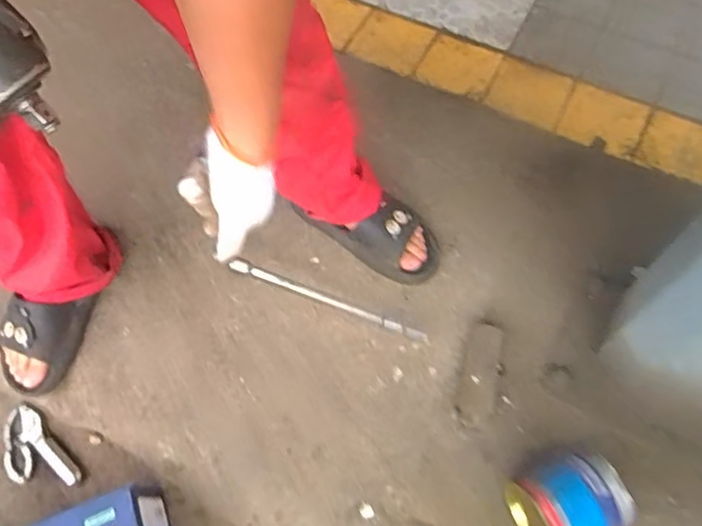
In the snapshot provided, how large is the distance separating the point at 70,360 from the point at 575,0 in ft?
3.87

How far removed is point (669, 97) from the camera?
1.08 metres

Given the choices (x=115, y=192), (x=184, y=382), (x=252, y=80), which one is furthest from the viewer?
(x=115, y=192)

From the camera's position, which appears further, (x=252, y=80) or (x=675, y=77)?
(x=675, y=77)

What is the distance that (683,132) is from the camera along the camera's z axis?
101.5cm

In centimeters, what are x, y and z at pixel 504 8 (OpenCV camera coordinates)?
(33.0, -54.4, 119.4)

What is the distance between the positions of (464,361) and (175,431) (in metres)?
0.45

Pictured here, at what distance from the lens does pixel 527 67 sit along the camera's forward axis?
112.5 centimetres

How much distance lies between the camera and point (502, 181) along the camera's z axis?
3.342 ft

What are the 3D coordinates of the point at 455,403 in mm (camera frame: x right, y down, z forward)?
(156, 208, 849)

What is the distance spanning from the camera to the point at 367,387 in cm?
87.5

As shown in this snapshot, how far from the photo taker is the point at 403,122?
3.610 feet

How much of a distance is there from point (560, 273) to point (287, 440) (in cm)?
50.6

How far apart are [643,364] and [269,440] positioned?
534 millimetres

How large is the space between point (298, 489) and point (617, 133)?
0.82m

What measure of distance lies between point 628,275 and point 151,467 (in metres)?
0.80

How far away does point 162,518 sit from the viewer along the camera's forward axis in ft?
2.76

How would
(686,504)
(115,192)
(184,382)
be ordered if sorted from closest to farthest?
(686,504) < (184,382) < (115,192)

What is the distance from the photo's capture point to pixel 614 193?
0.98 m

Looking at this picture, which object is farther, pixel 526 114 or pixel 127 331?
pixel 526 114

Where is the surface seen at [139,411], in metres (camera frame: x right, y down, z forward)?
(-0.313, 0.223, 0.898)

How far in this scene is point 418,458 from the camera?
32.69 inches

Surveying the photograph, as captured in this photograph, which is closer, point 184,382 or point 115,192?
point 184,382
